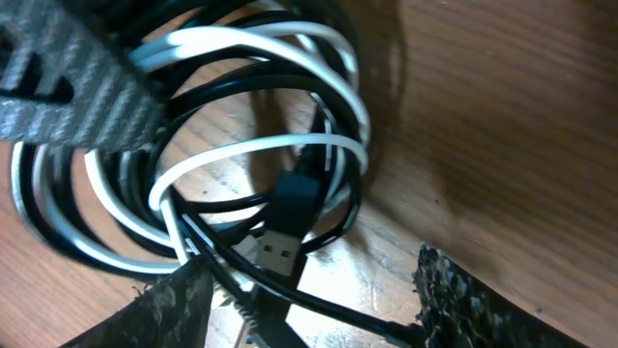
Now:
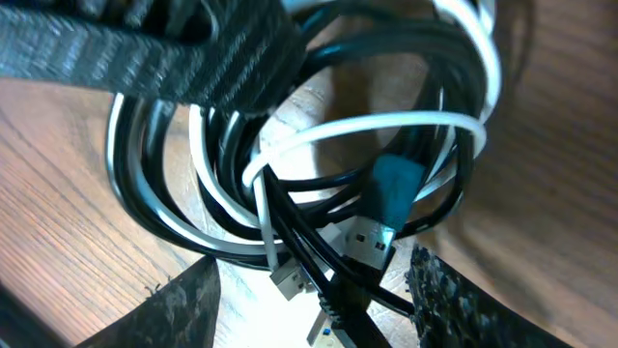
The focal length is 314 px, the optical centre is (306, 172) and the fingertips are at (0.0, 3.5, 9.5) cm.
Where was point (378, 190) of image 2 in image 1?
[279, 205]
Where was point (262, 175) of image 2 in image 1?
[169, 199]
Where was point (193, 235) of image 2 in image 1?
[115, 260]
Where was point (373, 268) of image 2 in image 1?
[281, 274]
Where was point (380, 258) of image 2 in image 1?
[288, 265]
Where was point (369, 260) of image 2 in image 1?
[277, 268]
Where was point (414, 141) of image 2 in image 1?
[311, 160]
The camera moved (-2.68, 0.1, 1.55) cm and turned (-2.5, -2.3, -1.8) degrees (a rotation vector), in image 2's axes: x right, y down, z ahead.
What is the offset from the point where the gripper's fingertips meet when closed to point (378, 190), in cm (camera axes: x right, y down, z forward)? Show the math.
Match in image 1: (279, 205)
Lens distortion: small
Without the rotation = (279, 205) rotated by (2.5, 2.3, 1.8) degrees = (291, 190)
Parallax in x = 291 - 378 = -87 px
Pixels from centre = 291 - 306 = -15 px
Depth = (focal length * move right - pixels from centre * move ahead) / parallax = (314 * (-2.68) - (-15) * 1.55) / (-87) = (-841.52 - (-23.25)) / (-87) = -818.27 / (-87) = 9.4 cm
Right of the camera = (x - centre x) * depth / focal length = (378 - 306) * 9.4 / 314 = 2.2 cm
Down from the camera = (y - centre y) * depth / focal length = (190 - 172) * 9.4 / 314 = 0.5 cm
From the fingertips = (right, down, depth) - fingertips = (2.2, 0.5, 9.4) - (0.0, 3.5, 9.5) = (2.2, -3.0, -0.1) cm
Would closing now pinch that exact spot? no
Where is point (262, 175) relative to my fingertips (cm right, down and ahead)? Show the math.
Match in image 1: (169, 199)
Lens distortion: small
Without the rotation = (169, 199) rotated by (2.5, 2.3, 1.8) degrees = (184, 181)
Parallax in x = 184 - 262 = -78 px
Pixels from centre = 184 - 306 = -122 px
Depth = (focal length * move right - pixels from centre * move ahead) / parallax = (314 * (-2.68) - (-122) * 1.55) / (-78) = (-841.52 - (-189.1)) / (-78) = -652.42 / (-78) = 8.4 cm
Right of the camera = (x - centre x) * depth / focal length = (262 - 306) * 8.4 / 314 = -1.2 cm
Down from the camera = (y - centre y) * depth / focal length = (175 - 172) * 8.4 / 314 = 0.1 cm
From the fingertips = (right, down, depth) - fingertips = (-1.2, 0.1, 8.4) - (0.0, 3.5, 9.5) = (-1.2, -3.4, -1.1) cm
Would closing now pinch that exact spot? no
